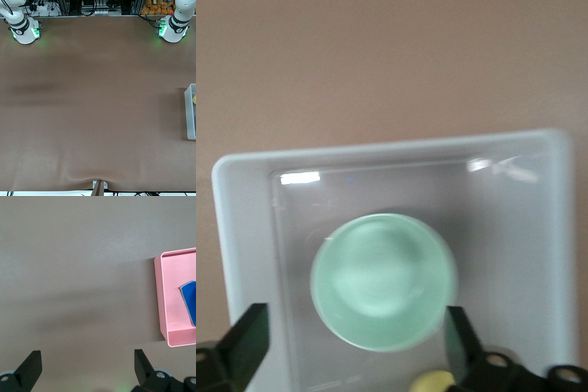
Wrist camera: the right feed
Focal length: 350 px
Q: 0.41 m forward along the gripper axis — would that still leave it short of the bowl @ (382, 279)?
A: no
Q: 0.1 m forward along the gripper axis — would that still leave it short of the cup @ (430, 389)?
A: yes
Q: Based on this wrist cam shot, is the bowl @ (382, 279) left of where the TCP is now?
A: no
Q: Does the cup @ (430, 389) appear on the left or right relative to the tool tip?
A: right
